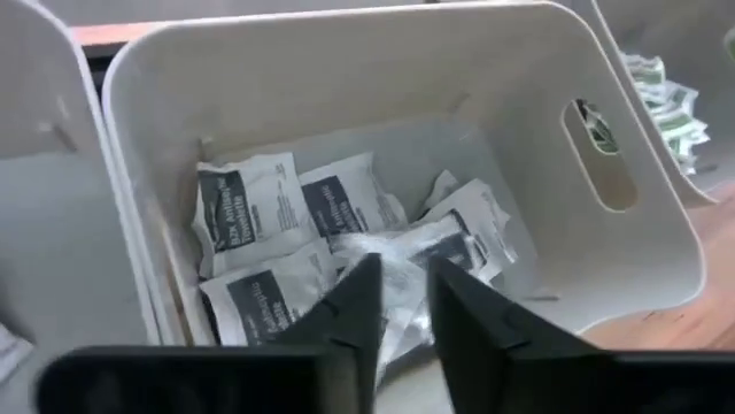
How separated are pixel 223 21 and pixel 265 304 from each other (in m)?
0.100

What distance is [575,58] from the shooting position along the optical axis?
17.4 centimetres

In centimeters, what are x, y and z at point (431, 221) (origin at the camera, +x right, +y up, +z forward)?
(3.0, -0.6, 18.5)

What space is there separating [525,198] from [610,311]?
7.8 centimetres

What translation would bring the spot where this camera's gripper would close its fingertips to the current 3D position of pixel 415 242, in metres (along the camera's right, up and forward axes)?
(0.011, 0.004, 0.062)

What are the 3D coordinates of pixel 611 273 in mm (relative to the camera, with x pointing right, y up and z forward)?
(116, -30, 177)

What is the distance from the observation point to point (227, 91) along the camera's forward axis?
0.434 ft

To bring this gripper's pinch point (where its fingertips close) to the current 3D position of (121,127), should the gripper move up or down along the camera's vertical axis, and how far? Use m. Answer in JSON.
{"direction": "up", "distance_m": 0.039}

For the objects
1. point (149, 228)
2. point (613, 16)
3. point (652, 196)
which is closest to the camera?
point (149, 228)

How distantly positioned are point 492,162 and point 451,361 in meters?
0.170

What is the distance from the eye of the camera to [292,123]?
6.82 inches

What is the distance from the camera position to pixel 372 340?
0.072 m

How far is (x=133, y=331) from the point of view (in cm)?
14.2

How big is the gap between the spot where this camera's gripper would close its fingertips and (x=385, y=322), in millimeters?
48

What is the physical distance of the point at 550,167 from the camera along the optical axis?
0.652 ft

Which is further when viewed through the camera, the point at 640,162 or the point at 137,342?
the point at 640,162

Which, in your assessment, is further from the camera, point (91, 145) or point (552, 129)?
point (552, 129)

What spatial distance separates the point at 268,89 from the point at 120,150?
0.069 meters

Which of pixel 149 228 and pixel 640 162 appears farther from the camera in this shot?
pixel 640 162

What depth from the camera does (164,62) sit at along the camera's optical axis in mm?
103

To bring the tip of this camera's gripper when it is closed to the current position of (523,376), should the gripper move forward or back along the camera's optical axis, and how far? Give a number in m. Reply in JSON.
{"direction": "back", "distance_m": 0.060}

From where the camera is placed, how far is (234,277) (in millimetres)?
146

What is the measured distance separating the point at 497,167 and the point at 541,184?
0.096 feet

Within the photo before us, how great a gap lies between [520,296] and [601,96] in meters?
0.110

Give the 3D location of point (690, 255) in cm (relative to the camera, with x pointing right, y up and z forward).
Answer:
(13.4, -1.9, 15.3)

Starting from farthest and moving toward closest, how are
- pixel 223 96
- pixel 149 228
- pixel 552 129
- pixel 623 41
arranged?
pixel 623 41 > pixel 552 129 > pixel 223 96 > pixel 149 228

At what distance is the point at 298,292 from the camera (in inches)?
5.95
